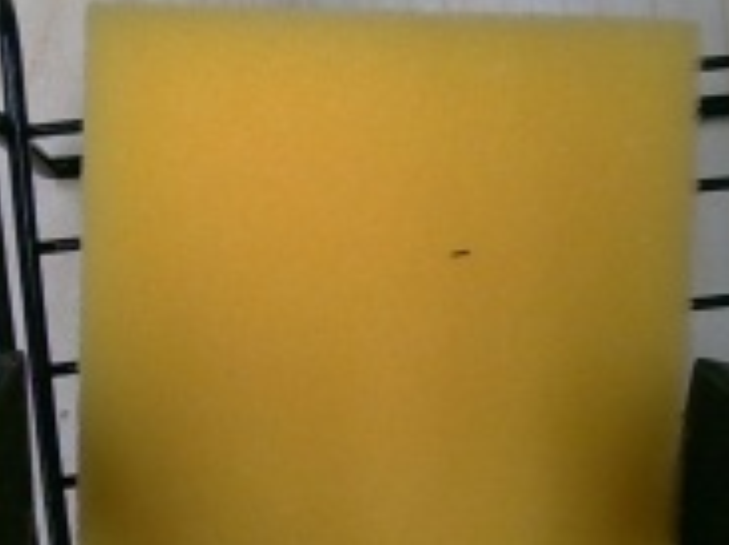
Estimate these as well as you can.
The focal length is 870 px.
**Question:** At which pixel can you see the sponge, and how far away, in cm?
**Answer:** (x=380, y=356), 9.7 cm

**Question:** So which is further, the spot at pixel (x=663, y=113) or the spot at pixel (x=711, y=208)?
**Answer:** The spot at pixel (x=711, y=208).

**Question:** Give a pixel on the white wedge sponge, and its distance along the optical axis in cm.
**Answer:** No white wedge sponge in view.

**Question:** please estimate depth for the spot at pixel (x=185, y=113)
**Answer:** About 9.5 cm.

